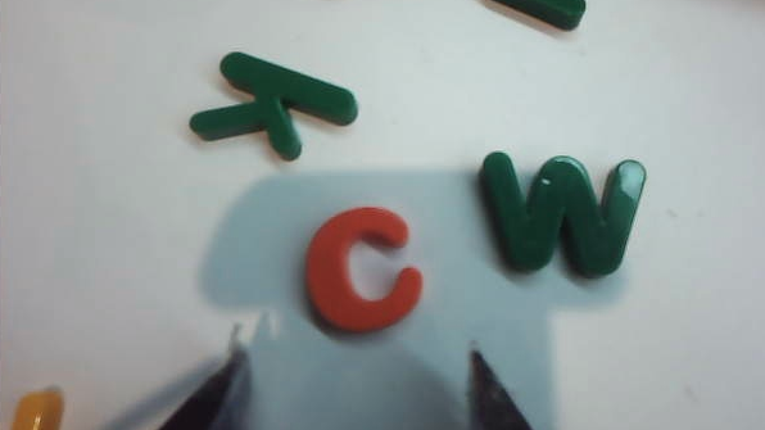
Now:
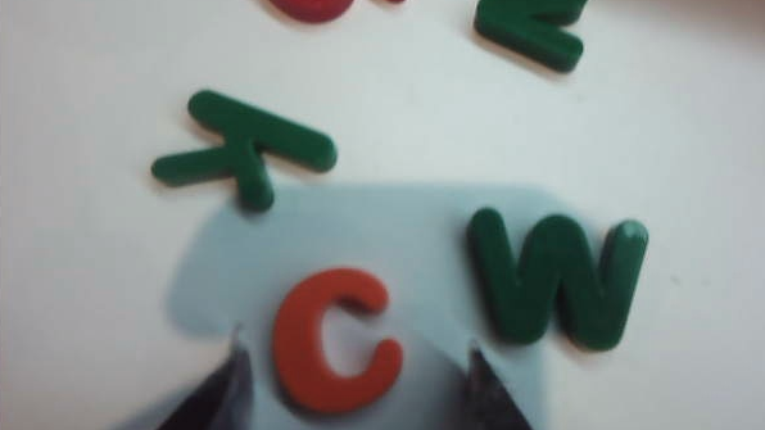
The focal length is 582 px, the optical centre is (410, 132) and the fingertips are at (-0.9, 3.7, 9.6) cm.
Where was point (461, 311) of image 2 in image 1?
[474, 245]
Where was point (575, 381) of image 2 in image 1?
[578, 304]
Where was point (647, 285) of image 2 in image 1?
[645, 218]
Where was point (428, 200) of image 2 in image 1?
[442, 149]
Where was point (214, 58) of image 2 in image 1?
[241, 23]
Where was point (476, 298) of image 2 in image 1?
[488, 233]
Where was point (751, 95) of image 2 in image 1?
[745, 46]
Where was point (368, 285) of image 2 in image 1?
[390, 222]
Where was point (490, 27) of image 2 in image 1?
out of view
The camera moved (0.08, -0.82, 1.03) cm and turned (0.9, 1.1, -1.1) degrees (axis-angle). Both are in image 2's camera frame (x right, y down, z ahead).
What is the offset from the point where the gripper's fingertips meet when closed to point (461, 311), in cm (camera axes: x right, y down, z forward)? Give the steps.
Match in image 1: (474, 245)
Lens distortion: small
Without the rotation = (474, 245) rotated by (-0.9, -1.1, 1.1) degrees = (461, 255)
Parallax in y = 255 − 311 = -56 px
Pixels from centre = 255 − 132 = 123 px
Depth = (focal length × move down − pixels from centre × move ahead) / parallax = (582 × (-0.82) − 123 × 1.03) / (-56) = (-477.24 − 126.69) / (-56) = -603.93 / (-56) = 10.8 cm
Right of the camera = (x − centre x) × depth / focal length = (461 − 410) × 10.8 / 582 = 0.9 cm
Down from the camera = (y − centre y) × depth / focal length = (311 − 132) × 10.8 / 582 = 3.3 cm
Offset = (right, down, depth) − fingertips = (0.9, 3.3, 10.8) − (-0.9, 3.7, 9.6) = (1.8, -0.4, 1.2) cm
Is that point where the fingertips would close? maybe
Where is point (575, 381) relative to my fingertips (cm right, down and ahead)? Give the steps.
Match in image 1: (578, 304)
Lens distortion: small
Without the rotation = (578, 304) rotated by (-0.9, -1.1, 1.1) degrees = (563, 316)
Parallax in y = 316 − 381 = -65 px
Pixels from centre = 316 − 132 = 184 px
Depth = (focal length × move down − pixels from centre × move ahead) / parallax = (582 × (-0.82) − 184 × 1.03) / (-65) = (-477.24 − 189.52) / (-65) = -666.76 / (-65) = 10.3 cm
Right of the camera = (x − centre x) × depth / focal length = (575 − 410) × 10.3 / 582 = 2.9 cm
Down from the camera = (y − centre y) × depth / focal length = (381 − 132) × 10.3 / 582 = 4.4 cm
Offset = (right, down, depth) − fingertips = (2.9, 4.4, 10.3) − (-0.9, 3.7, 9.6) = (3.8, 0.7, 0.7) cm
Is that point where the fingertips would close? maybe
